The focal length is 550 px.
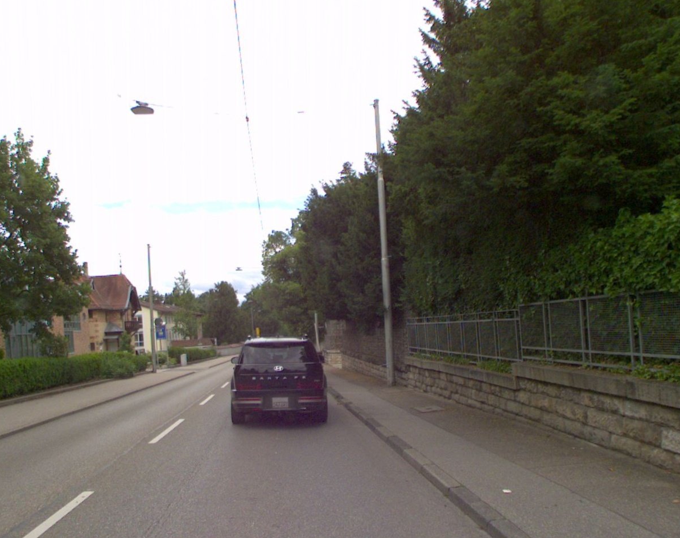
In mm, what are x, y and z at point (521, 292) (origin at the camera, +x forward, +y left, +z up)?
(8612, -2601, -381)

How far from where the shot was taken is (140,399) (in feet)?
58.5

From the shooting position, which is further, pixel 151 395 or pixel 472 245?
pixel 151 395

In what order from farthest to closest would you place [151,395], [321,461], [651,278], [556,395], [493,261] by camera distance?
[151,395], [493,261], [556,395], [321,461], [651,278]

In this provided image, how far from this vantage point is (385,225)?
18.9 meters

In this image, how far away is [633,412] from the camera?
608cm

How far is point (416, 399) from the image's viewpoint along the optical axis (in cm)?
1281

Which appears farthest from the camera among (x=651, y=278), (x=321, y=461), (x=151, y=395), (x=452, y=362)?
(x=151, y=395)

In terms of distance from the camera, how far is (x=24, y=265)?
1978cm

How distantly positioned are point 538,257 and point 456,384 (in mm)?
4452

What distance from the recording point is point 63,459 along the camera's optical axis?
293 inches

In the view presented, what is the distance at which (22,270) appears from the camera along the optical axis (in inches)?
890

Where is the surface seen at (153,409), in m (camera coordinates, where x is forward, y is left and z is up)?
(14.02, 5.07, -3.70)

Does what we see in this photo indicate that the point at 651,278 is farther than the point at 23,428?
No

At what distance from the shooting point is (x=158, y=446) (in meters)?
8.19

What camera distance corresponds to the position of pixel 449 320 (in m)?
13.1

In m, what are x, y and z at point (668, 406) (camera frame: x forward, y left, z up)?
(5.59, -3.05, -1.31)

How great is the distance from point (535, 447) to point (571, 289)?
200 cm

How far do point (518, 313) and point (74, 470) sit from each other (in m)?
6.91

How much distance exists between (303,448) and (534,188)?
4621 mm

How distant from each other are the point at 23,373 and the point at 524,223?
1711cm

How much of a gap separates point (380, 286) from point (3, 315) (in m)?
14.1
